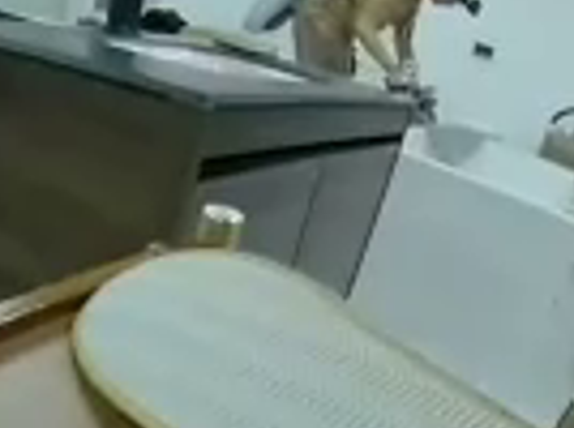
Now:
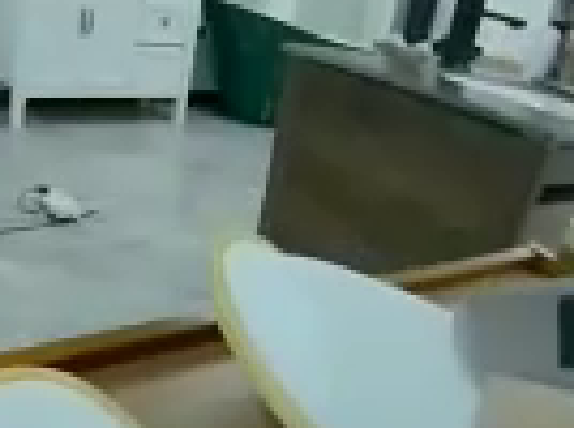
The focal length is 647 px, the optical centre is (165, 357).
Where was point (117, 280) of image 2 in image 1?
out of view
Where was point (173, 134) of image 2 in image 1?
out of view
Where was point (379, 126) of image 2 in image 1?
[15, 104]
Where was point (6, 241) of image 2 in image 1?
out of view
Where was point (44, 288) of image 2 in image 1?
out of view
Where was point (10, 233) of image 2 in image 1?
out of view
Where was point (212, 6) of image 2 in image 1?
out of view
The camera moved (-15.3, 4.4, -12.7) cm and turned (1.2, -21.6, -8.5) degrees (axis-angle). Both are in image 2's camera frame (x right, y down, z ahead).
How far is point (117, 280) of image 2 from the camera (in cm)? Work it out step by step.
Match in image 1: out of view, so can't triangulate
Depth ≈ 185.2 cm
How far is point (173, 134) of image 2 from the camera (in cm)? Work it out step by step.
Match in image 1: out of view, so can't triangulate
Depth ≈ 320.1 cm
